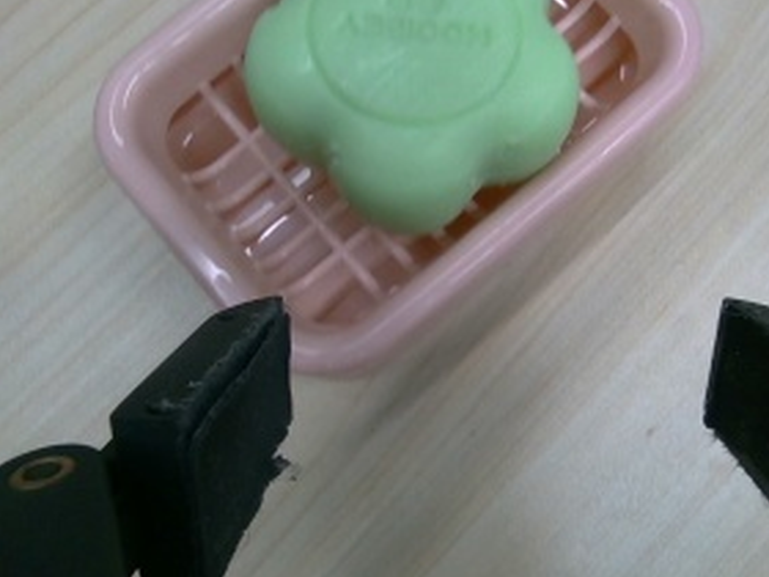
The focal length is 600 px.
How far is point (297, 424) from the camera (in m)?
0.15
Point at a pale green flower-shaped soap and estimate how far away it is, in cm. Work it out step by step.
Location: (413, 67)
Edge pixels: (254, 100), (575, 100)
Apparent span = 575 − 254 = 321 px
True span ≈ 6.1 cm
Depth = focal length × true span / apparent span = 600 × 6.1 / 321 = 11.4 cm
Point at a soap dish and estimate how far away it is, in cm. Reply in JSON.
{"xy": [259, 226], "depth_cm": 14.3}
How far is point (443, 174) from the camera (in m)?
0.11
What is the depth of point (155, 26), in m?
0.16
